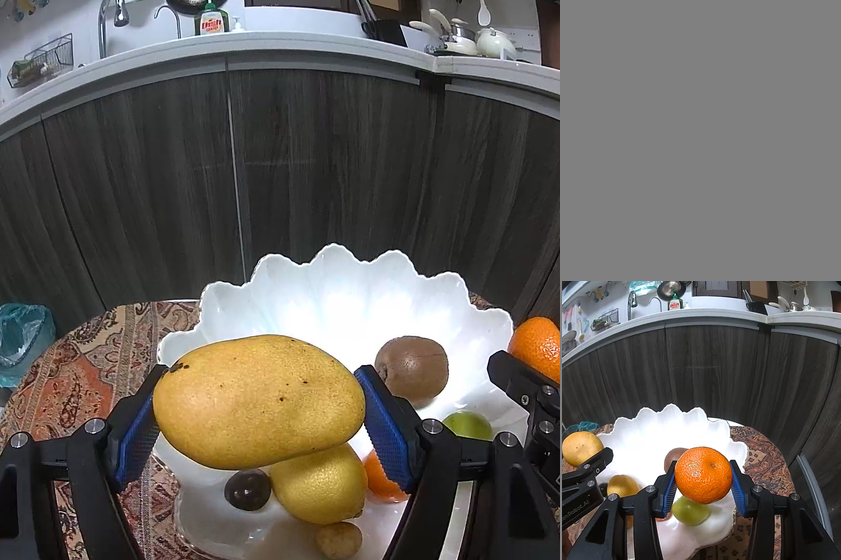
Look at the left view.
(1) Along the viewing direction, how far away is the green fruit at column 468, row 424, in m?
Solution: 0.143 metres
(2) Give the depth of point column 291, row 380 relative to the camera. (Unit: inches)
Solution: 3.5 inches
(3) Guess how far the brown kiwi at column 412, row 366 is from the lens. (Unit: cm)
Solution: 18.3 centimetres
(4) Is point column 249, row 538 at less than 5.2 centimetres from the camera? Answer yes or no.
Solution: No
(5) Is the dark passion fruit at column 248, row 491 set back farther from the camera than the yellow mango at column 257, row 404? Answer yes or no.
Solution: Yes
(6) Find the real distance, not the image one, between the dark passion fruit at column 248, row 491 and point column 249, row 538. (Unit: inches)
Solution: 1.3 inches
